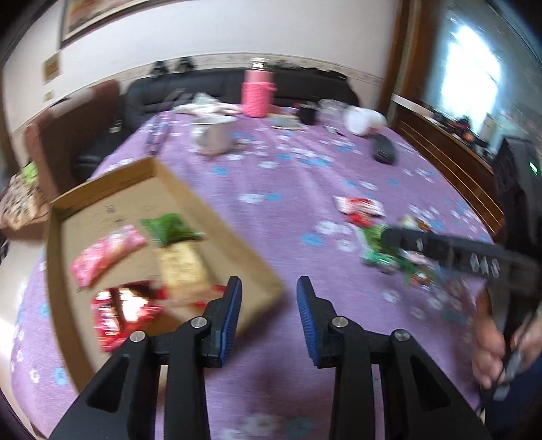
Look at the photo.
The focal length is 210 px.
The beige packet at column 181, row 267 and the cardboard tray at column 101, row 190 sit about 23 centimeters from each other.
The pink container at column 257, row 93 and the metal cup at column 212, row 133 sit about 28 centimeters from each other.
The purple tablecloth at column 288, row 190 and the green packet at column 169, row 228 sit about 18 centimeters from each other.
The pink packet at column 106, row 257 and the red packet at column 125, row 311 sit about 8 centimeters from each other.
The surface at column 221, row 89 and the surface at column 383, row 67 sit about 151 centimeters from each other.
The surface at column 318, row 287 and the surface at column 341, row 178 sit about 22 centimeters from each other.
